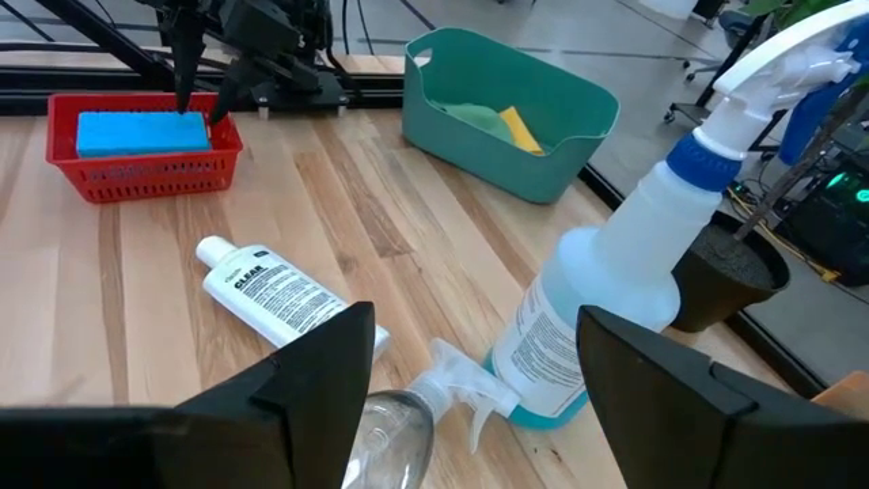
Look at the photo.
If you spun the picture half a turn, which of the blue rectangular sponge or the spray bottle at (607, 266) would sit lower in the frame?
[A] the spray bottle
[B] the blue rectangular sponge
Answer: [B] the blue rectangular sponge
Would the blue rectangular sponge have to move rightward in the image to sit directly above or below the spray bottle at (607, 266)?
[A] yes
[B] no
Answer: [A] yes
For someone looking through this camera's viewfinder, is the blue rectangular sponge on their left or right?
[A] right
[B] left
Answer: [B] left
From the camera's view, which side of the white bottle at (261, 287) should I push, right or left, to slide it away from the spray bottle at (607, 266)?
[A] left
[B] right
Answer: [B] right
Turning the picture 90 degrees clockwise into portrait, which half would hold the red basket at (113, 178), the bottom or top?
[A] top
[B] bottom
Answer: [A] top
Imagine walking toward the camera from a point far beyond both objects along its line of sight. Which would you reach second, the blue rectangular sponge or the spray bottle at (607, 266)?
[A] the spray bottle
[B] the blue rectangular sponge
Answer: [A] the spray bottle
